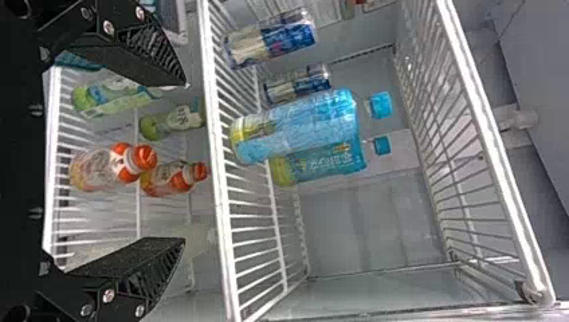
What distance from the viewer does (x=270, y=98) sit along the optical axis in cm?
56.1

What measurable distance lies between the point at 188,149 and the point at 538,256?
673mm

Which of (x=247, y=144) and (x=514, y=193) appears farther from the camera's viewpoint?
(x=247, y=144)

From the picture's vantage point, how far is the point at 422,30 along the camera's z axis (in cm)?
39.8

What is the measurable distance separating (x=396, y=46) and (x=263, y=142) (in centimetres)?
41.6

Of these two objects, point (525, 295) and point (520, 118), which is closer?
point (525, 295)

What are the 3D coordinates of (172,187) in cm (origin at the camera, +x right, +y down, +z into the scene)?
(-22.9, 5.4, 57.2)

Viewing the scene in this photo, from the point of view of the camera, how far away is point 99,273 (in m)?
0.12

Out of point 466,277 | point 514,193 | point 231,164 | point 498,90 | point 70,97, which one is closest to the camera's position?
point 514,193

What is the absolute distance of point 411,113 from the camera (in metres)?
0.60

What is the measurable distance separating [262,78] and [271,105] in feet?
0.18

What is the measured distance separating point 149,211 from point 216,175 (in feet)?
1.25

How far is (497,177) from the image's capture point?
26.0 cm

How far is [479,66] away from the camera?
597 mm

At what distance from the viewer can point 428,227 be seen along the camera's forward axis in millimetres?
575

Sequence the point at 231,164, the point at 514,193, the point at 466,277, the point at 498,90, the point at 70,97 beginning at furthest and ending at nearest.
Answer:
1. the point at 498,90
2. the point at 70,97
3. the point at 466,277
4. the point at 231,164
5. the point at 514,193

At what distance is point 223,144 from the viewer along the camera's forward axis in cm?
38.5

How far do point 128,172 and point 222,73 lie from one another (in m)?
0.21

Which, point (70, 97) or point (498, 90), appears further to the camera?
point (498, 90)

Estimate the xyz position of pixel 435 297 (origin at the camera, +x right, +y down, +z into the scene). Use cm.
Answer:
(17.1, 16.1, 33.8)

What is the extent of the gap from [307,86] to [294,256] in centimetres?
33.4

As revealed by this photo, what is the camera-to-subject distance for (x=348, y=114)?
1.125 feet

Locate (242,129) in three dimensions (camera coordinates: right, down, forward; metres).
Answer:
(-0.060, -0.039, 0.376)
